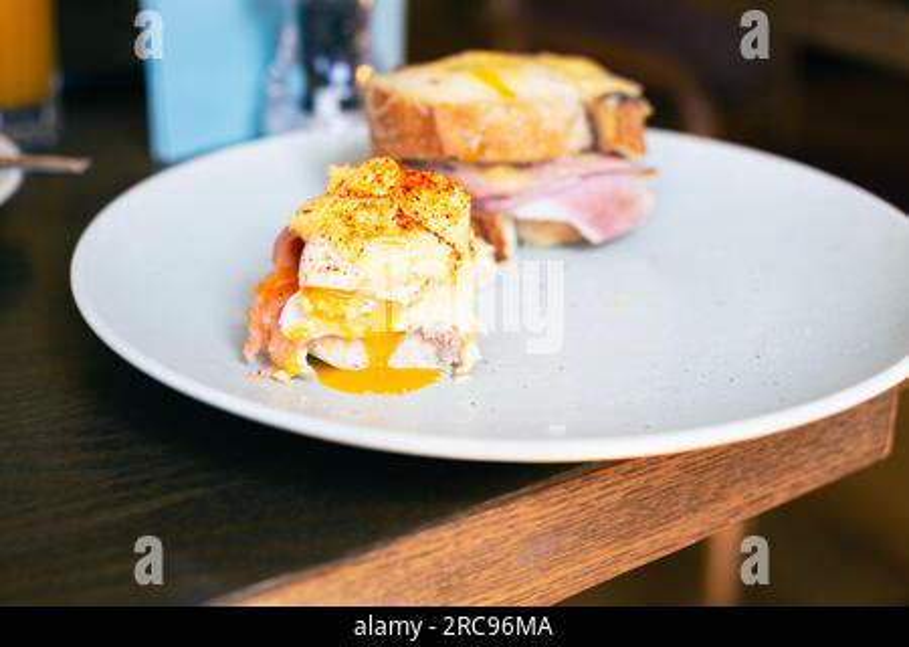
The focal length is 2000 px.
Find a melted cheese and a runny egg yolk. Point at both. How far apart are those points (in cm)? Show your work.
Melted cheese: at (508, 77), depth: about 75.3 cm
Runny egg yolk: at (372, 338), depth: about 60.6 cm
Gap across the image: about 10.7 cm
Depth gap = 75.3 - 60.6 = 14.7 cm
Distance = sqrt(gap across the image^2 + depth gap^2) = sqrt(10.7^2 + 14.7^2) = 18.2 cm
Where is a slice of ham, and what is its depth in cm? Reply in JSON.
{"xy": [562, 193], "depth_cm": 73.7}
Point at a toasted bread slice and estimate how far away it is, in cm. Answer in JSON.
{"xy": [503, 110], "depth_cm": 72.4}
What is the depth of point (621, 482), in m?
0.59
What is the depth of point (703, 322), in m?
0.66
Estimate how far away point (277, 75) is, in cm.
85.9
